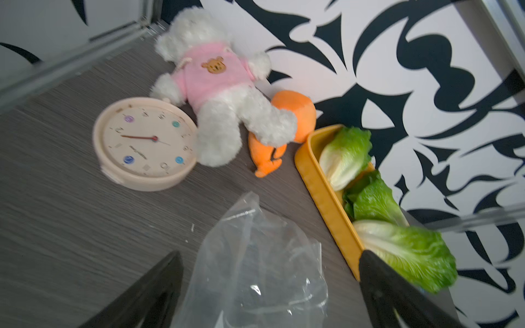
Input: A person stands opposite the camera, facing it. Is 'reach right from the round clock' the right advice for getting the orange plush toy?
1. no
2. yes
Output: 1
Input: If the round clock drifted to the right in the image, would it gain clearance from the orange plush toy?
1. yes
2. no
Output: 2
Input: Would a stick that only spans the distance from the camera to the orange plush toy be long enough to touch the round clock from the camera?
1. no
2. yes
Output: 2
